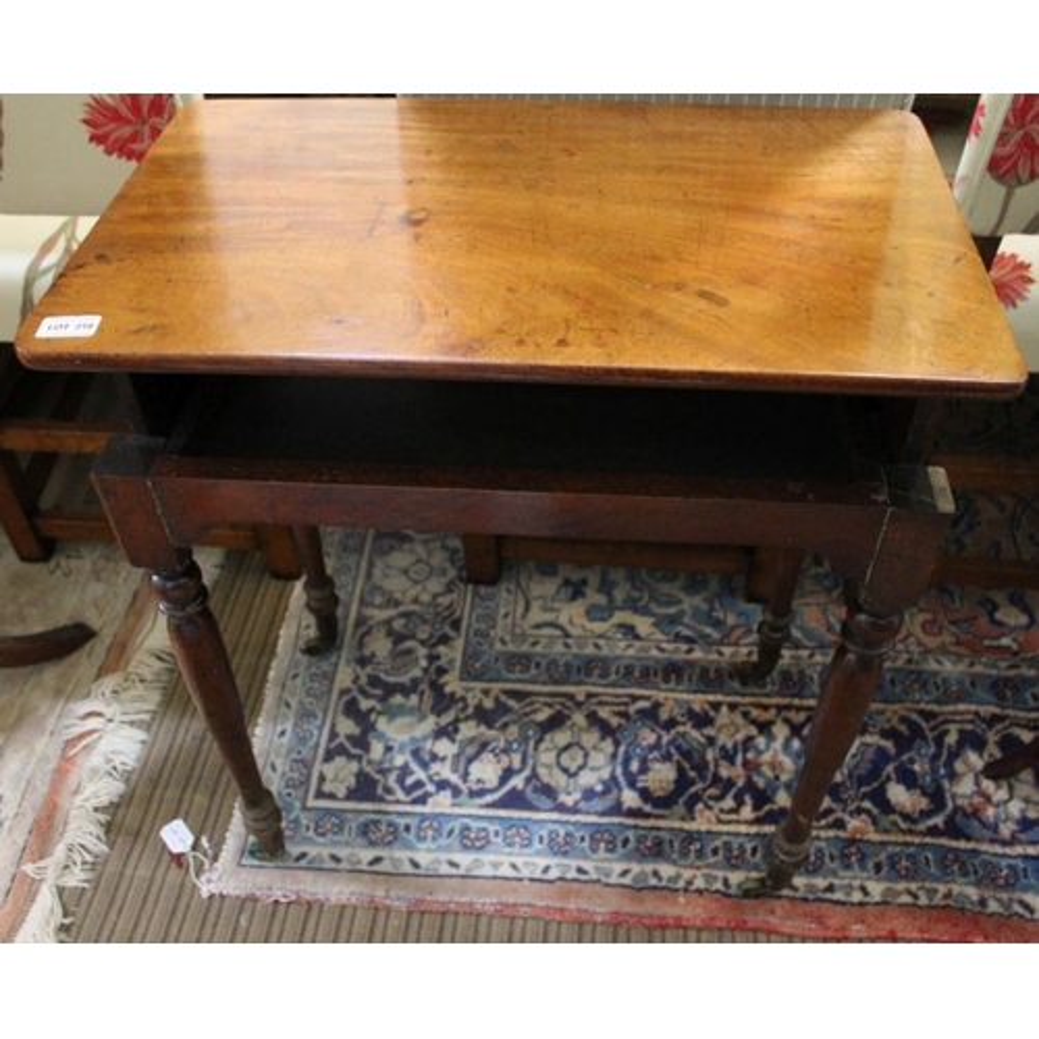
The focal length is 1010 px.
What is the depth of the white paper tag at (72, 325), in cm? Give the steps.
Edge pixels: (38, 328), (99, 326)
True span ~ 4.3 cm
Span in the image = sqrt((99 - 38)**2 + (328 - 326)**2) = 61 px
Distance = focal length * true span / span in the image = 1010 * 4.3 / 61 = 71.2 cm
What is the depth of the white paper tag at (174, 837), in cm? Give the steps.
Edge pixels: (167, 822), (188, 854)
True span ~ 4.3 cm
Span in the image = sqrt((188 - 167)**2 + (854 - 822)**2) = 38 px
Distance = focal length * true span / span in the image = 1010 * 4.3 / 38 = 114.3 cm
